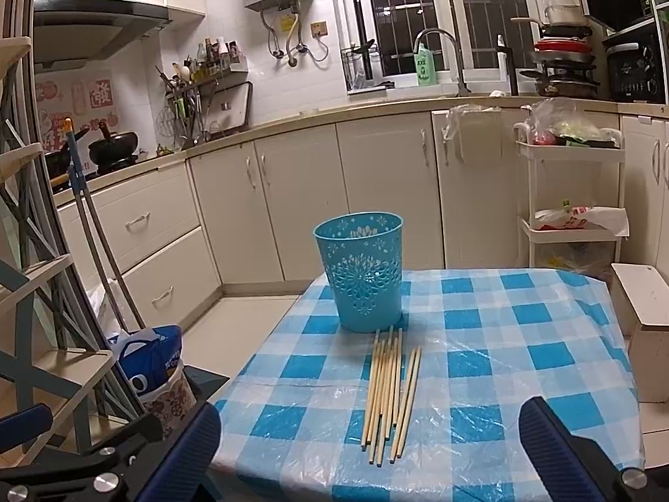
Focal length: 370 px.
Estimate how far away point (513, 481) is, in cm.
29.0
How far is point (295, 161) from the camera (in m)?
1.42
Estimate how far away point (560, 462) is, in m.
0.09
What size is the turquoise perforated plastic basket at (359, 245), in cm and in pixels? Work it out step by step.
Actual size ~ 19.4 cm
Edge pixels: (355, 214), (383, 328)
Size in the image = sqrt((383 - 355)**2 + (328 - 214)**2) = 117 px
